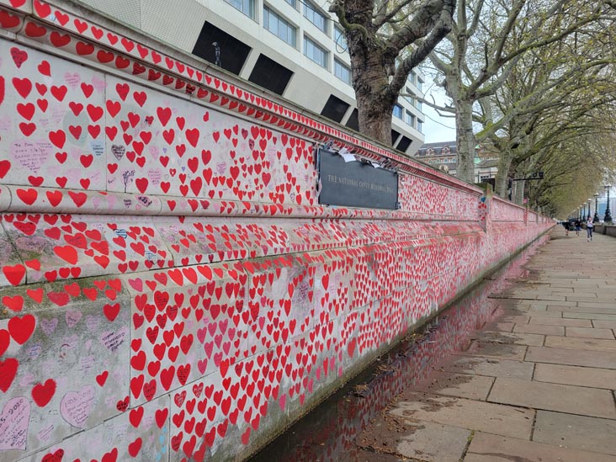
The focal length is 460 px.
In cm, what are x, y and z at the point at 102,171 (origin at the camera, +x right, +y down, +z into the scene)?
(-88, -26, 195)

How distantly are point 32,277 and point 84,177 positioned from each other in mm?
492

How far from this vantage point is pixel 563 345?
5.15 meters

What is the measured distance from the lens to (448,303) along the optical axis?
7379 mm

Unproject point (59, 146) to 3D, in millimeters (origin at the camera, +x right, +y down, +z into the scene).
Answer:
(-963, -329, 1771)

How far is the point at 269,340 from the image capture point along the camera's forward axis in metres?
2.80

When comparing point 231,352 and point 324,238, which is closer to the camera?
point 231,352

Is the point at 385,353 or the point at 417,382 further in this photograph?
the point at 385,353

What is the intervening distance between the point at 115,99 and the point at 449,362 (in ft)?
12.6

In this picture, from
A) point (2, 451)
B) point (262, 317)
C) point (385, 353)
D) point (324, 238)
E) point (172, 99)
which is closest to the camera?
point (2, 451)

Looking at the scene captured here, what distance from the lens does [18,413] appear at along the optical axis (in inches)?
57.9

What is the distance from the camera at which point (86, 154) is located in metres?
1.88

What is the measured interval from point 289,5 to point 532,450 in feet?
104

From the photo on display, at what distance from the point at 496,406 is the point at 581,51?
1763 cm

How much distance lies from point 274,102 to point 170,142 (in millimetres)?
1036

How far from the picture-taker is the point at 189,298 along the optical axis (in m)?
2.17

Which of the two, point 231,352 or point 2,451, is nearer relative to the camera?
point 2,451

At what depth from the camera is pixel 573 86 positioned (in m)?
20.0

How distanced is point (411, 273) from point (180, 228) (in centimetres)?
367

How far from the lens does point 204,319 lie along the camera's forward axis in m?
2.28

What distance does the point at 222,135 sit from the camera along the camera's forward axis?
8.73 feet

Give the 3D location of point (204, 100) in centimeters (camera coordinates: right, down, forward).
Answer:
(-57, -72, 251)

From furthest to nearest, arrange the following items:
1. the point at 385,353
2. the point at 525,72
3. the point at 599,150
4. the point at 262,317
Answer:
the point at 599,150 → the point at 525,72 → the point at 385,353 → the point at 262,317
